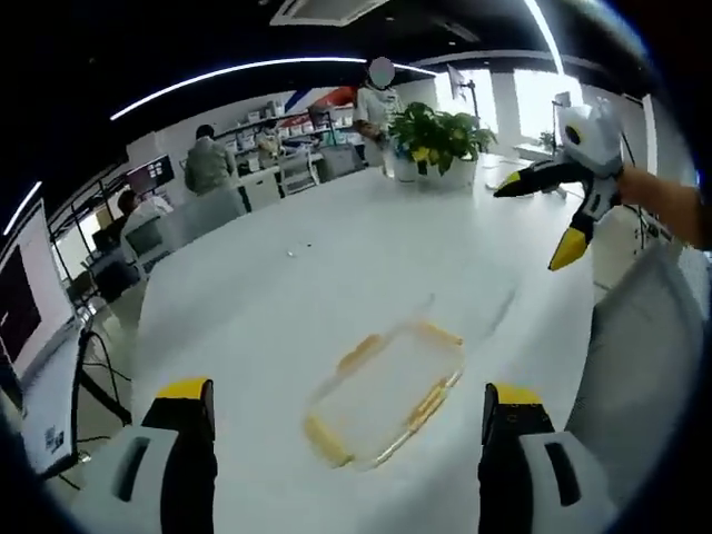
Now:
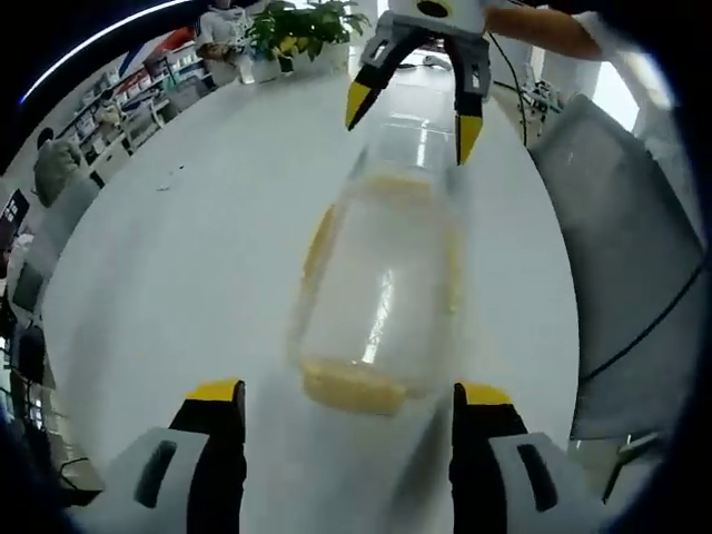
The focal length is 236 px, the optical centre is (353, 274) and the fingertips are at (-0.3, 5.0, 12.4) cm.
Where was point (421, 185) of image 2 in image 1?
[454, 338]
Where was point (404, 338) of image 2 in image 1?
[373, 432]
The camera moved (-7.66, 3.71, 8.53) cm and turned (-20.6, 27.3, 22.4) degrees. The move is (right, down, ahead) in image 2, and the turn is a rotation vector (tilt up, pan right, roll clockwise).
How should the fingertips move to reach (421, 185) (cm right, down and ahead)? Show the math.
Same point in image 1: (454, 338)
Lens distortion: too large to triangulate
Depth ≈ 23.3 cm
Right of the camera ≈ 7.3 cm
Down from the camera ≈ -9.6 cm
From the fingertips = (right, down, depth) − fingertips = (7.3, -9.6, 23.3) − (-0.3, 5.0, 12.4) = (7.6, -14.6, 10.9) cm
Would closing now pinch that exact spot? no
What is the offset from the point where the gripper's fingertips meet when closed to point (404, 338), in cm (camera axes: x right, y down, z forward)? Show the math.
Same point in image 1: (373, 432)
Lens distortion: too large to triangulate
Depth ≈ 15.7 cm
Right of the camera ≈ 3.6 cm
Down from the camera ≈ 4.4 cm
From the fingertips = (right, down, depth) − fingertips = (3.6, 4.4, 15.7) − (-0.3, 5.0, 12.4) = (3.9, -0.6, 3.3) cm
Would closing now pinch that exact spot? no
